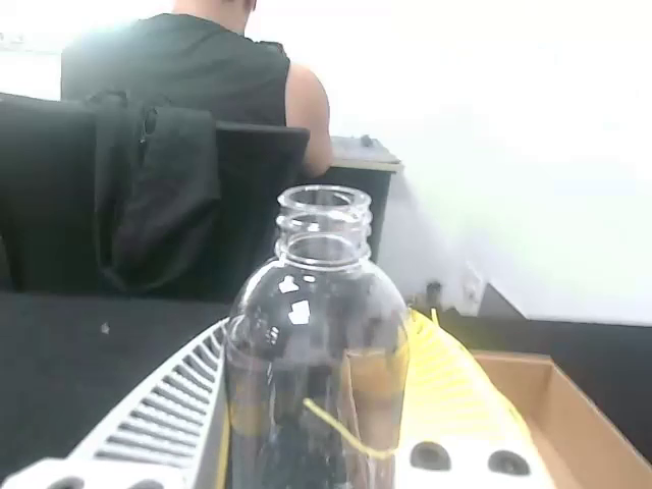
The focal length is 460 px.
Query: how much further is the spot at (355,337) than the spot at (172,473) from the cam
A. 1.7 inches
B. 3.4 inches
C. 0.9 inches
Result: C. 0.9 inches
Query: how much further is the spot at (342,108) than the spot at (319,442) from the cam
A. 82.4 inches
B. 55.5 inches
Result: B. 55.5 inches
Query: how much further is the spot at (441,137) than the spot at (189,364) from the cam
A. 36.6 inches
B. 53.2 inches
C. 77.4 inches
D. 112.5 inches
Result: B. 53.2 inches
Query: Give me the range from the camera to the spot at (283,451).
A. 2.2 inches
B. 3.9 inches
C. 6.8 inches
Result: B. 3.9 inches
